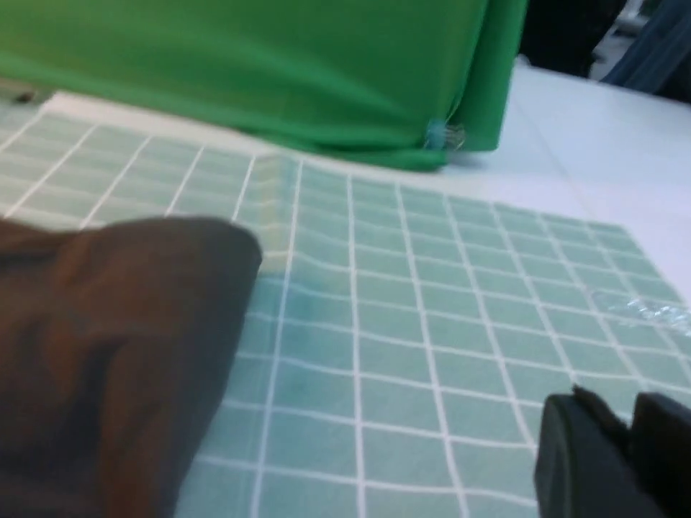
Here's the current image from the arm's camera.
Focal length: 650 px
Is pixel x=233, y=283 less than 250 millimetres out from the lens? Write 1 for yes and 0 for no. 0
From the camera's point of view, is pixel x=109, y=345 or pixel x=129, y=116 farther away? That would be pixel x=129, y=116.
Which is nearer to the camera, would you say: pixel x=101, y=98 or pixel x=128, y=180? Pixel x=128, y=180, it seems.
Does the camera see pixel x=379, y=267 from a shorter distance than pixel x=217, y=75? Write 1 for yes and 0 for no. 1
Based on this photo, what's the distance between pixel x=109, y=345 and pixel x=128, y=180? Estimated: 276 millimetres.
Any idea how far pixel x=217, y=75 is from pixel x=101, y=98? About 118 millimetres.
